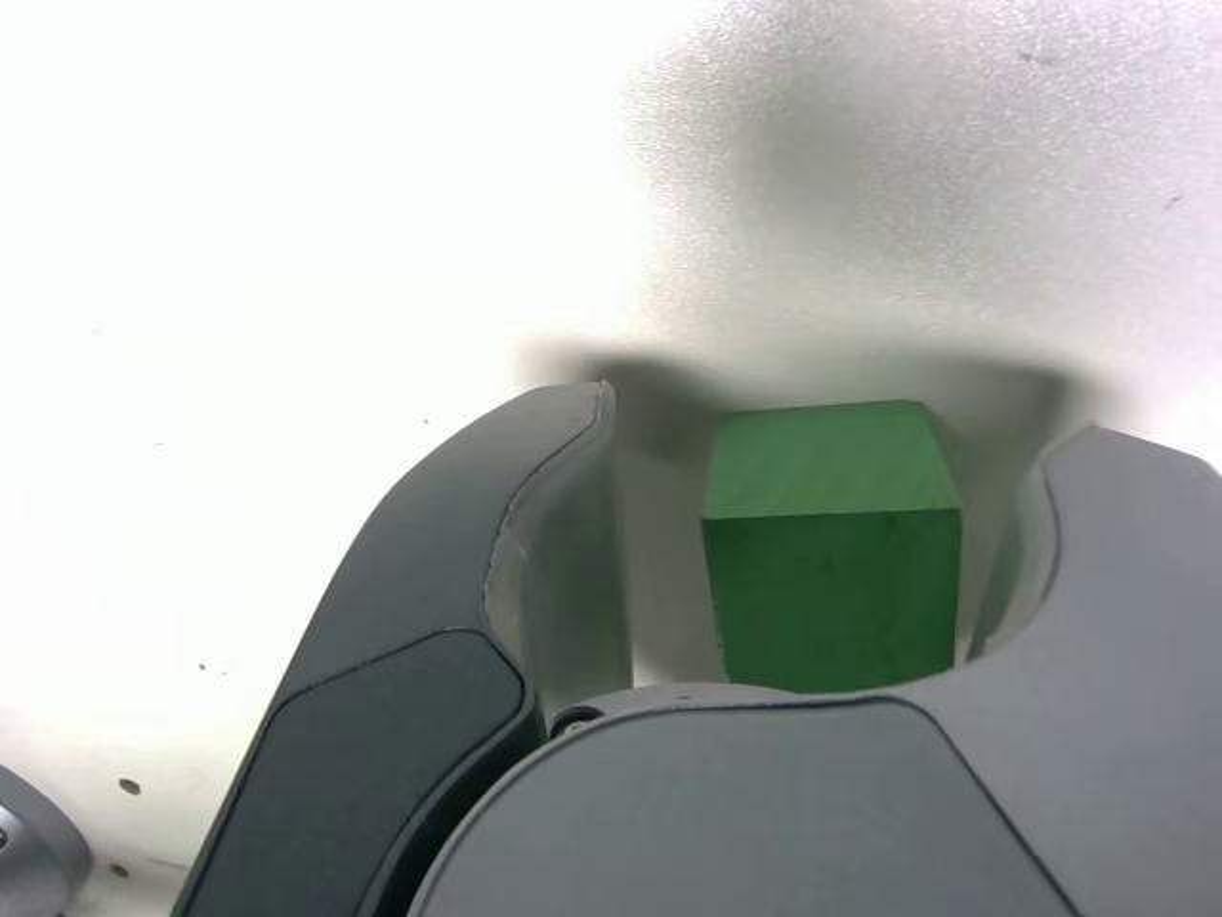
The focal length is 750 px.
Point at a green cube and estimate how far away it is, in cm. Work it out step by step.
Location: (831, 553)
Edge pixels: (706, 557), (962, 540)
Span in the image = sqrt((962 - 706)^2 + (557 - 540)^2) = 257 px
Physical span ≈ 3.9 cm
Depth = focal length * physical span / span in the image = 750 * 3.9 / 257 = 11.4 cm
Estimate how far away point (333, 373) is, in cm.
16.7
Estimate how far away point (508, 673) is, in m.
0.07
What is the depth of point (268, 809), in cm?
6.2
